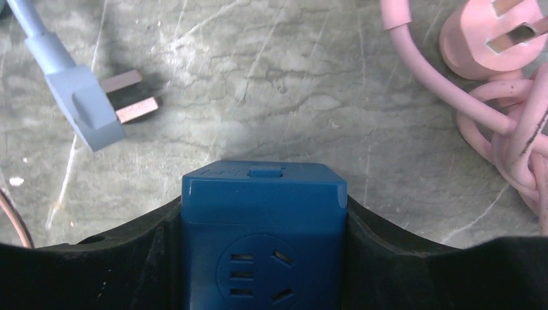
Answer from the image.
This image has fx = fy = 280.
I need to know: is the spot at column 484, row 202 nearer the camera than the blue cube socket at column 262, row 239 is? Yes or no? No
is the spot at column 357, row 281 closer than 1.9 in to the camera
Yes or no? No
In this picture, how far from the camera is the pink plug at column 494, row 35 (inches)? Approximately 4.5 in.
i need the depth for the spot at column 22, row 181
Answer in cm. Estimated at 15.9 cm.
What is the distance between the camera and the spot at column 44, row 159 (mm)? Close to 155 mm.
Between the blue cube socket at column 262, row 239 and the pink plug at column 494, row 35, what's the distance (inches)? approx 4.8 in
